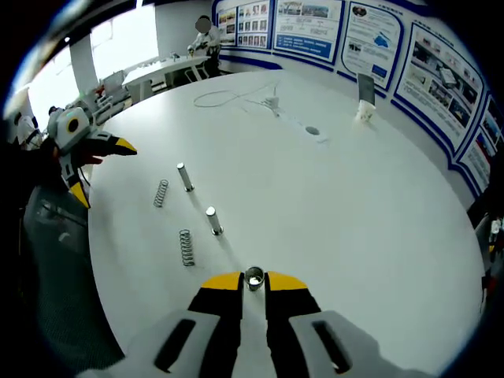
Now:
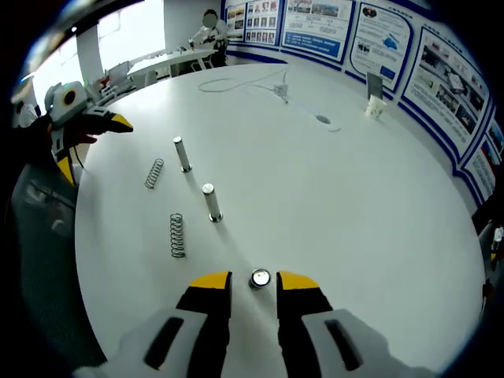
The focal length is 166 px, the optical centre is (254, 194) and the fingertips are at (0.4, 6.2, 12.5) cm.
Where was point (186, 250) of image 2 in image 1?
[195, 260]
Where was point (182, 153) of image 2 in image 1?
[185, 177]
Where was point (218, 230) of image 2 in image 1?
[220, 242]
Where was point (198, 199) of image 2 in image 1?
[202, 215]
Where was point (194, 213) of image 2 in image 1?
[199, 227]
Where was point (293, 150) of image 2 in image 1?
[284, 165]
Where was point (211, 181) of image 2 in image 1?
[212, 203]
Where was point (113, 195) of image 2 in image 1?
[124, 213]
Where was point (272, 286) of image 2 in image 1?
[263, 287]
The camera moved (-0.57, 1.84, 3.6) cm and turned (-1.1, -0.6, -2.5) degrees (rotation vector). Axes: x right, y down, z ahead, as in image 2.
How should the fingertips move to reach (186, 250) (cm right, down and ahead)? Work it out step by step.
Match in image 1: (195, 260)
Lens distortion: small
Corrected for the turn = (195, 260) rotated by (1.1, 0.6, 2.5) degrees = (195, 254)
Parallax in x = 195 - 186 = 9 px, too small to triangulate
Estimated depth ≈ 17.0 cm
Right of the camera ≈ -7.8 cm
Down from the camera ≈ 6.4 cm
Offset = (right, down, depth) - fingertips = (-7.8, 6.4, 17.0) - (0.4, 6.2, 12.5) = (-8.2, 0.2, 4.5) cm
Between the fingers? no
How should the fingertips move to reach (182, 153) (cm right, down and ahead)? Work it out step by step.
Match in image 1: (185, 177)
Lens distortion: too large to triangulate
Estimated depth ≈ 20.8 cm
Right of the camera ≈ -10.0 cm
Down from the camera ≈ -5.7 cm
Offset = (right, down, depth) - fingertips = (-10.0, -5.7, 20.8) - (0.4, 6.2, 12.5) = (-10.4, -11.9, 8.3) cm
Between the fingers? no
